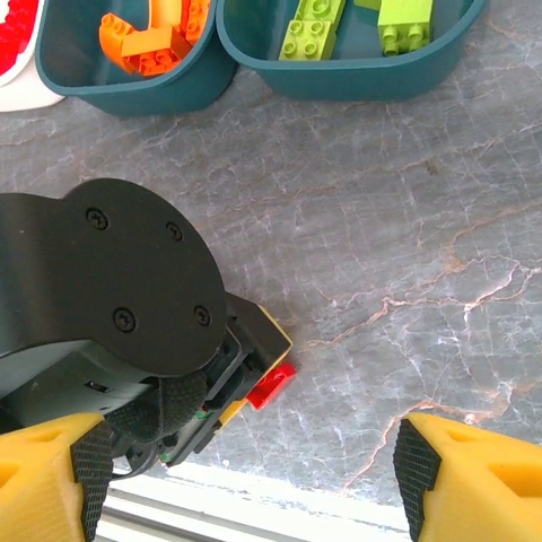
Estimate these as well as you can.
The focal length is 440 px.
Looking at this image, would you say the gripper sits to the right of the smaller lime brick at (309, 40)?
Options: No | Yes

No

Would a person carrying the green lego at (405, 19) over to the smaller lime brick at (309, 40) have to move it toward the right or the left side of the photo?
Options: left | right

left

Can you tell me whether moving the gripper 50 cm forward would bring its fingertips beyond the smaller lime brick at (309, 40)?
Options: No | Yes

Yes

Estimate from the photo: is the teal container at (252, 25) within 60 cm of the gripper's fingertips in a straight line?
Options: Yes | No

Yes

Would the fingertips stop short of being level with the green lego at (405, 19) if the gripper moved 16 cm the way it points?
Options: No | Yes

Yes

